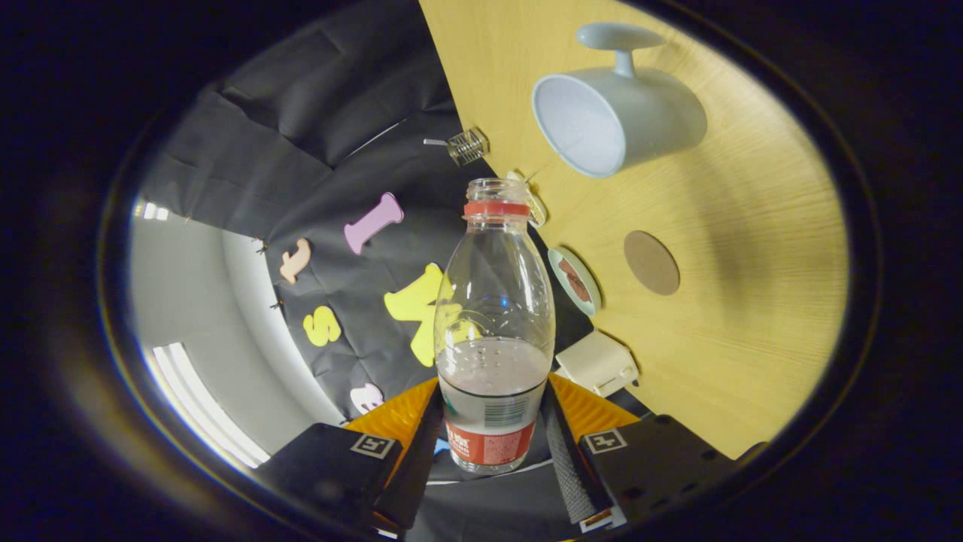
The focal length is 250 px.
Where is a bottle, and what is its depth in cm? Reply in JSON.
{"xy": [496, 306], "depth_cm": 10.0}
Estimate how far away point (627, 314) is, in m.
0.41
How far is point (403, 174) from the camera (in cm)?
88.0
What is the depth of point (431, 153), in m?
0.86
